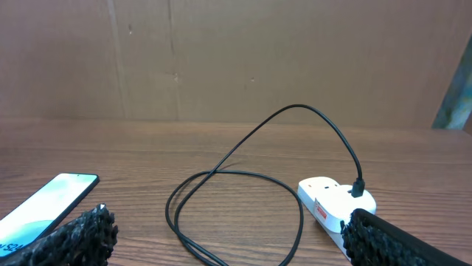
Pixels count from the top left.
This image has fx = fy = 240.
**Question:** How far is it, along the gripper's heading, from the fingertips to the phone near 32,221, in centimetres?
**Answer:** The forward distance from the fingertips along the gripper's pointing direction to the phone near 32,221 is 16.6 centimetres.

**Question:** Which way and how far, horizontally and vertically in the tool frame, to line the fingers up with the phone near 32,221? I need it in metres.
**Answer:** The in-plane displacement from the gripper axis to the phone near 32,221 amounts to 0.272 metres left and 0.170 metres down.

